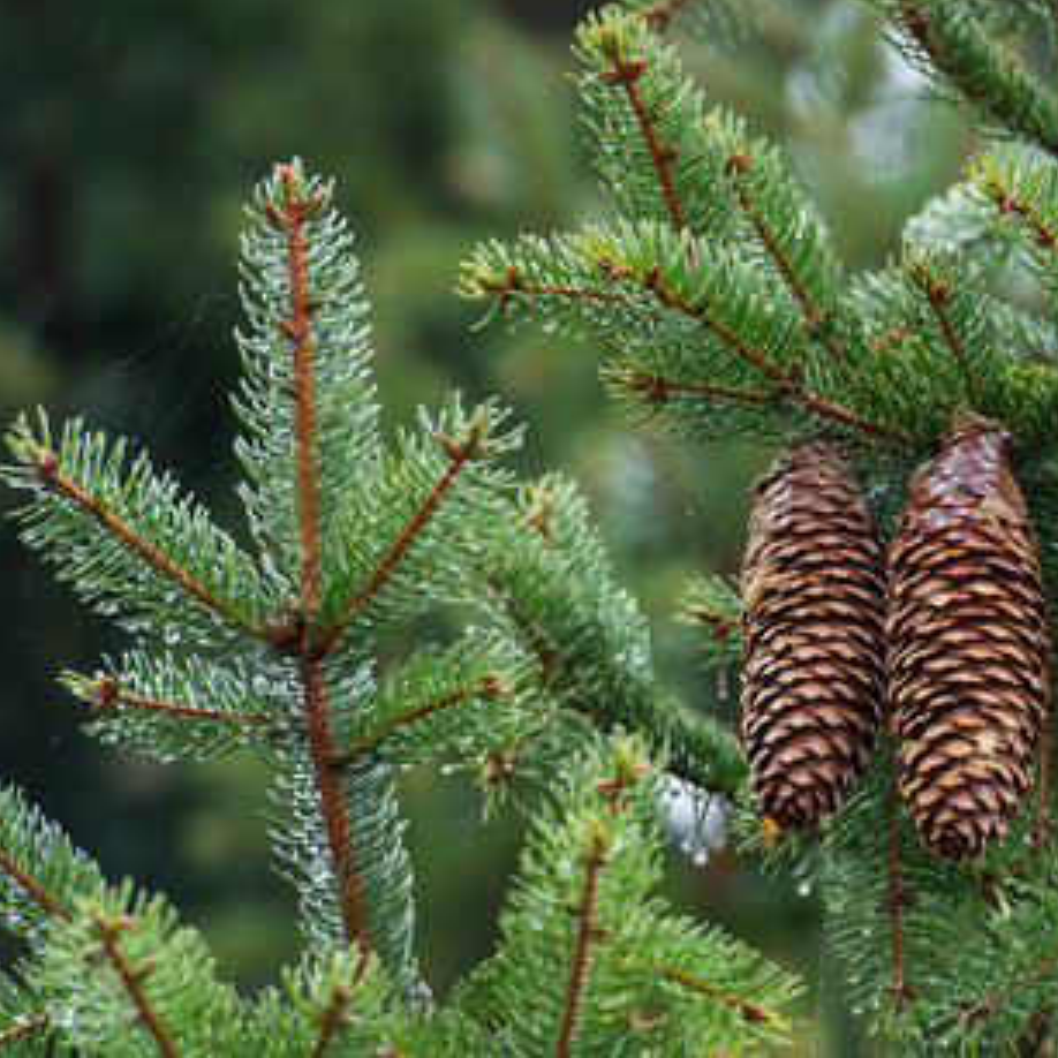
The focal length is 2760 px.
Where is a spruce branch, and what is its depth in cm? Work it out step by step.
Location: (105, 509)
Edge pixels: (15, 427), (257, 630)
Apparent size = √((257 - 15)² + (630 - 427)²) = 316 px
True size ≈ 8.3 cm
Depth = focal length × true size / apparent size = 2760 × 8.3 / 316 = 72.5 cm
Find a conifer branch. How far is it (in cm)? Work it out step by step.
Location: (302, 371)
Edge pixels: (288, 167), (309, 613)
Apparent size = √((309 - 288)² + (613 - 167)²) = 446 px
True size ≈ 12.2 cm
Depth = focal length × true size / apparent size = 2760 × 12.2 / 446 = 75.5 cm
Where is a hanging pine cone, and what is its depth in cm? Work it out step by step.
Location: (966, 644)
Edge pixels: (966, 855), (969, 416)
Apparent size = √((969 - 966)² + (855 - 416)²) = 439 px
True size ≈ 12.2 cm
Depth = focal length × true size / apparent size = 2760 × 12.2 / 439 = 76.7 cm
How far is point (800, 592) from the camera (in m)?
0.790
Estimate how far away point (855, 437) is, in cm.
83.2
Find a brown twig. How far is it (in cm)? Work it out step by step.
Location: (312, 541)
Edge pixels: (285, 167), (347, 942)
Apparent size = √((347 - 285)² + (942 - 167)²) = 777 px
True size ≈ 21.4 cm
Depth = focal length × true size / apparent size = 2760 × 21.4 / 777 = 76.0 cm
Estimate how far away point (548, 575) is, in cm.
84.4
